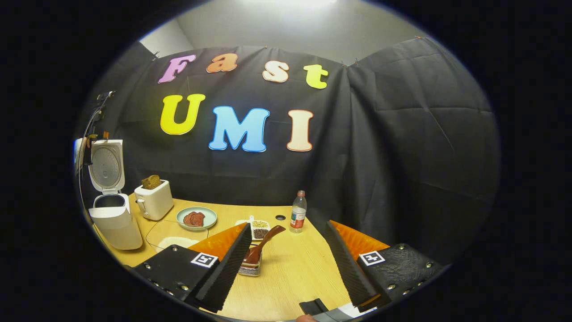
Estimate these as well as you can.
The pale wooden table located at x=295, y=268 is at a depth of 34.2 cm.
The point at x=342, y=126 lies at roughly 89.8 cm from the camera.
The estimated depth of the point at x=194, y=95 from the camera is 70.0 cm.
The camera sees the dark brown wooden spoon located at x=257, y=250 at a depth of 31.8 cm.
Relative to the camera, the point at x=366, y=83 sits at a depth of 76.4 cm.
The estimated distance from the dark brown wooden spoon located at x=257, y=250 to the pale wooden table located at x=295, y=268 is 15.8 cm.
Judging by eye, the small striped chopstick holder located at x=251, y=267 is 26.4 cm from the camera.
